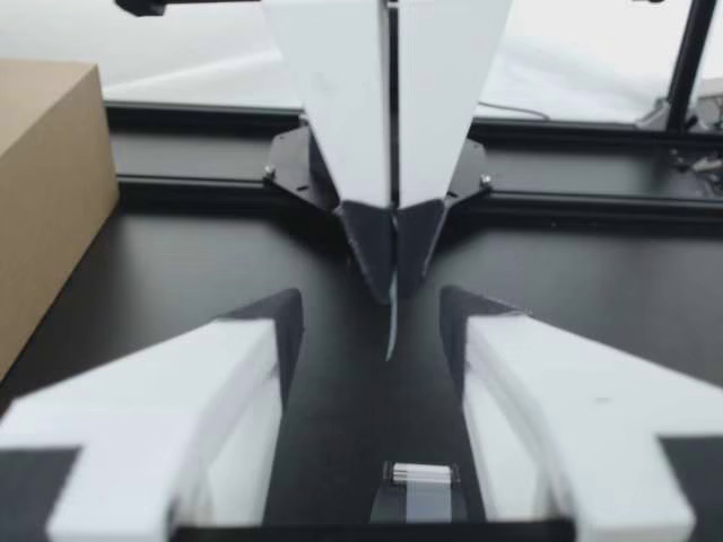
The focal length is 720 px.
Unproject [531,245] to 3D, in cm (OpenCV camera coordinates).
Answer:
(12.0, -1.8, 58.9)

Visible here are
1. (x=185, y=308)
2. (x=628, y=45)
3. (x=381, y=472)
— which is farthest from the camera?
(x=628, y=45)

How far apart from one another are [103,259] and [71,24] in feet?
1.26

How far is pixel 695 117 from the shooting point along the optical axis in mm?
758

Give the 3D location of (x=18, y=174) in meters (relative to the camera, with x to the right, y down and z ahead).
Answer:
(-0.225, -0.057, 0.442)

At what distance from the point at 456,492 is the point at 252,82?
68.0cm

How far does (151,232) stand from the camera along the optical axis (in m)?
0.59

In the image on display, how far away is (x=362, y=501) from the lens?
0.38 m

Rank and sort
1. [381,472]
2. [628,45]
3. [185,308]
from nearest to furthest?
[381,472]
[185,308]
[628,45]

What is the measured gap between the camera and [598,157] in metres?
0.73

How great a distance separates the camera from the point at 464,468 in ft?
1.31

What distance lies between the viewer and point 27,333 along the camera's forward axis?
0.47 meters

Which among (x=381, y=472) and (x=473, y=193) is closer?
(x=381, y=472)

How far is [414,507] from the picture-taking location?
0.31 meters

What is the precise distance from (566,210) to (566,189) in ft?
0.17

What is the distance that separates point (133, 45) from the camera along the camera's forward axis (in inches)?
33.78

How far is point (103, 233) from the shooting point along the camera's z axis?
22.86 inches

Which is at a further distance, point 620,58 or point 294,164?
point 620,58

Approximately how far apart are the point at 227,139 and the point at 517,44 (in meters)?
0.38

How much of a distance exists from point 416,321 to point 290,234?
0.15 meters

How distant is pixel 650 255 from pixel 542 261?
90 millimetres

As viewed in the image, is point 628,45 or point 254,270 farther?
point 628,45

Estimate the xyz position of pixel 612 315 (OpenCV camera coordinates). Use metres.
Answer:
(0.164, 0.035, 0.516)
